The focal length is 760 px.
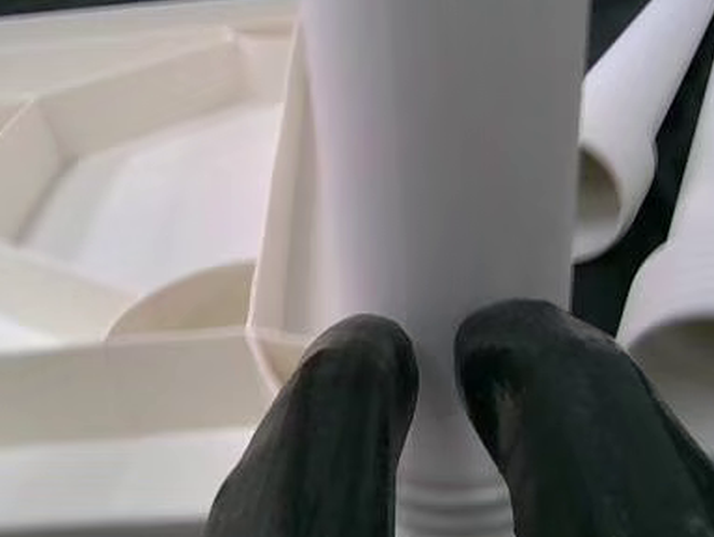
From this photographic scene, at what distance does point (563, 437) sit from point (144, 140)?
0.28 metres

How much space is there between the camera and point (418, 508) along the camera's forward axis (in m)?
0.11

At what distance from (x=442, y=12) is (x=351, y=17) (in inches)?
0.42

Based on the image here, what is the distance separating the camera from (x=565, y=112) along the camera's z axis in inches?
3.55

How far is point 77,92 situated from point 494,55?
25.6cm

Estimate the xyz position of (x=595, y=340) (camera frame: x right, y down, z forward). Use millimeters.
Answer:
(25, 8, 80)

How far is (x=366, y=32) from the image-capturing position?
86 mm

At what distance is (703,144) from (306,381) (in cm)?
19.8

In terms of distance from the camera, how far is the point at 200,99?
1.045 feet

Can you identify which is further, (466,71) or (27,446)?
(27,446)

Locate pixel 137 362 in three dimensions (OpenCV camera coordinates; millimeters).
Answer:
(-44, 19, 154)

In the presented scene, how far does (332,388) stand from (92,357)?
0.10 meters

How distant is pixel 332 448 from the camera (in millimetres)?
66

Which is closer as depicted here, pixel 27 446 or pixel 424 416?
pixel 424 416

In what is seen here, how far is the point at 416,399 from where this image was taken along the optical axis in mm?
102

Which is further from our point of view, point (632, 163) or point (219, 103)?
point (219, 103)

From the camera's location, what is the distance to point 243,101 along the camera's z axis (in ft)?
1.07

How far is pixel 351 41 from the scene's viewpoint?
0.285ft

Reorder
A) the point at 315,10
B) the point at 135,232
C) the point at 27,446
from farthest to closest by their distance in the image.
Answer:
the point at 135,232 > the point at 27,446 > the point at 315,10

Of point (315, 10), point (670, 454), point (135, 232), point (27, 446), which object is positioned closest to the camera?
point (670, 454)

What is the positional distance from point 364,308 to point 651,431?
0.04m

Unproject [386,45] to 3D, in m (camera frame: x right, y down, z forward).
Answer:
(0.003, -0.025, 0.086)

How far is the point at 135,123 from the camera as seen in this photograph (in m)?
0.31
